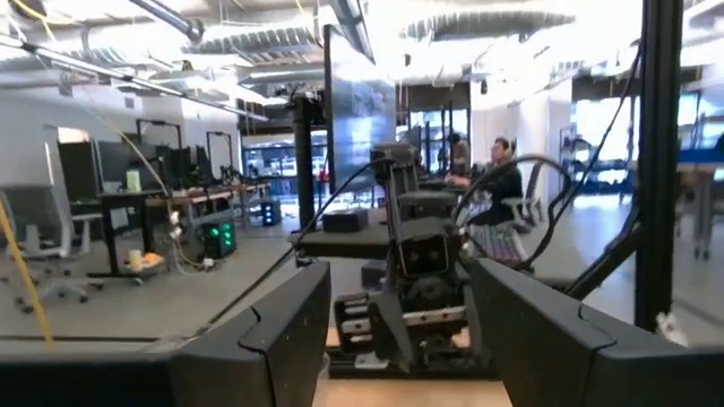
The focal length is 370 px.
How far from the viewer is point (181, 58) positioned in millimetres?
4670

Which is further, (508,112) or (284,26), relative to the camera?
(508,112)

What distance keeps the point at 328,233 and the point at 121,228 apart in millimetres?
4019

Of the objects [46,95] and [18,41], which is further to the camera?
[46,95]

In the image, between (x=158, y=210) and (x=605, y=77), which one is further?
(x=605, y=77)

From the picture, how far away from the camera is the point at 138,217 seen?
420.6 centimetres

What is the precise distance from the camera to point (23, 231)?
3.158m

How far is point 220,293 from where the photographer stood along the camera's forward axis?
3.417 meters

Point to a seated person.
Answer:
[497,185]

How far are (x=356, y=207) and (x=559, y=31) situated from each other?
14.843ft

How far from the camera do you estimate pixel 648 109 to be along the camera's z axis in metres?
0.494

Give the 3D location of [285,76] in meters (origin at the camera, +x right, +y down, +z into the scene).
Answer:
(-1.199, -1.984, 5.532)

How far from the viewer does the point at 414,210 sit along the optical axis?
0.403m

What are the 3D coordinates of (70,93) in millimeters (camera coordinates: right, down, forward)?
(-3973, -1542, 4895)

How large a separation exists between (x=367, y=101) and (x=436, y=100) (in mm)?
4461

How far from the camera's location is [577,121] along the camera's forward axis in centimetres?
508.8

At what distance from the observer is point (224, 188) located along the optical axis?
5102 millimetres

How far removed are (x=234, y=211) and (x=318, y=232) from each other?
15.959 feet
